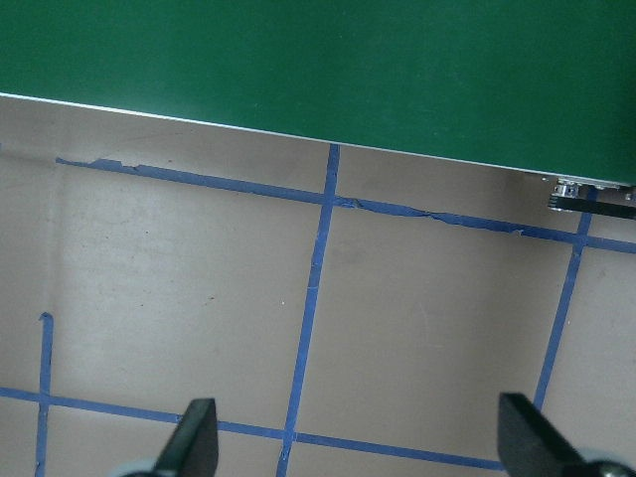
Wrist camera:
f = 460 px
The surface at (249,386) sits 0.46m from the camera.
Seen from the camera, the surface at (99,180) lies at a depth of 0.42m.
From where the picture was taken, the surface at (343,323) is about 0.45m away.
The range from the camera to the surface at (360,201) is 0.43m.
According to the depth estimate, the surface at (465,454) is 0.47m from the camera.
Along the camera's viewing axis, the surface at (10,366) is 0.46m out.
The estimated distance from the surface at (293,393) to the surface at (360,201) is 0.20m.
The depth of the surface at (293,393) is 0.46m.
